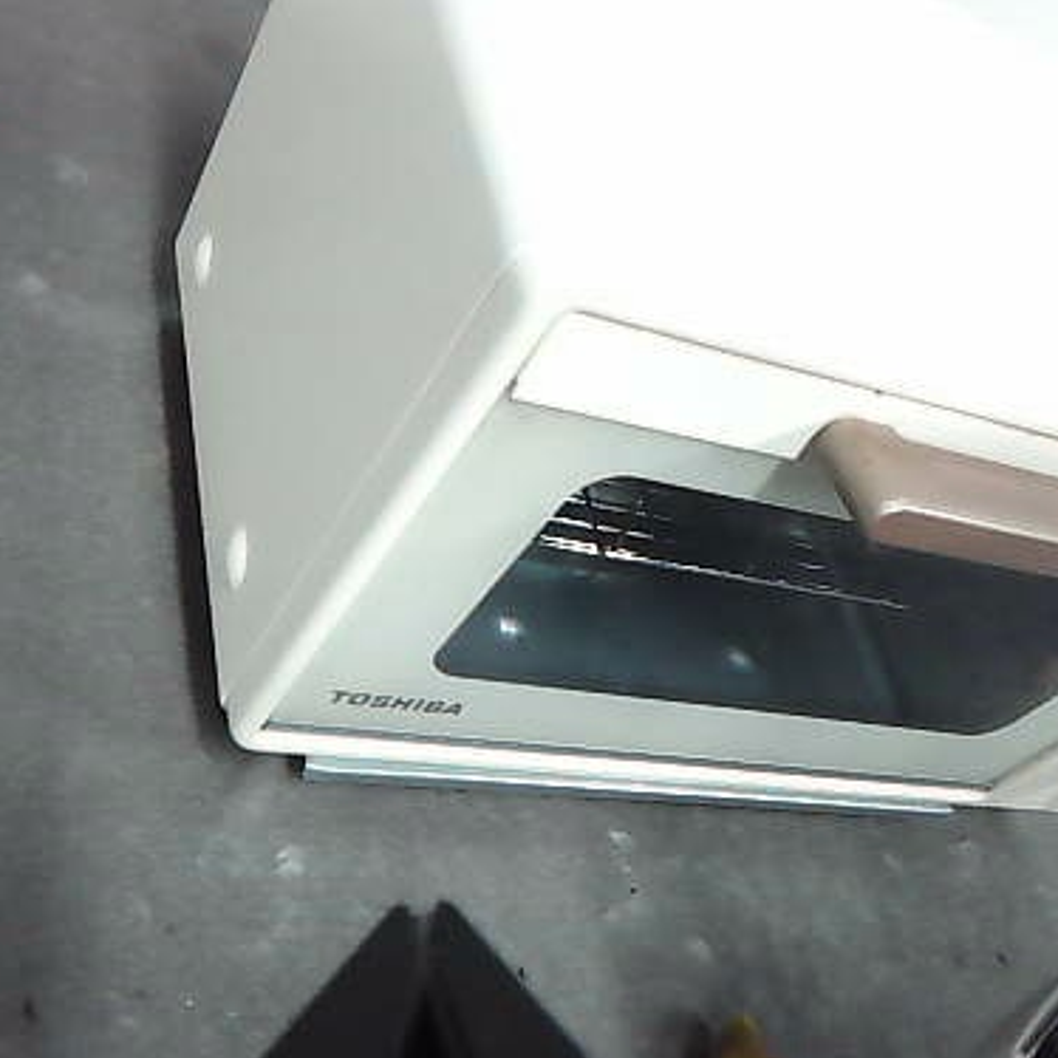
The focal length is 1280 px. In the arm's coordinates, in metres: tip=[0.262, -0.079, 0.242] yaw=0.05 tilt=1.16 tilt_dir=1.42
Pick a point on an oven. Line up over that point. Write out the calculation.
Oven: pixel (349, 374)
Spot straight below the gripper: below the picture
Gap right in the picture ~ 0.012 m
Gap up in the picture ~ 0.191 m
Picture right, in the arm's axes = (cos(yaw), sin(yaw)) = (cos(0.05), sin(0.05)) = (0.999, 0.050)
Picture up, in the arm's axes = (-sin(yaw), cos(yaw)) = (-0.050, 0.999)
Move = gap right * picture right + gap up * picture up = 0.012 * (0.999, 0.050) + 0.191 * (-0.050, 0.999) = (0.002, 0.191) m
Target = tip + move = (0.262, -0.079) + (0.002, 0.191) = (0.264, 0.112) m
Length of the move = sqrt(0.002**2 + 0.191**2) = 0.191 m
Lined up before the move (within 0.02 m)? 0.191 >= 0.02, so no
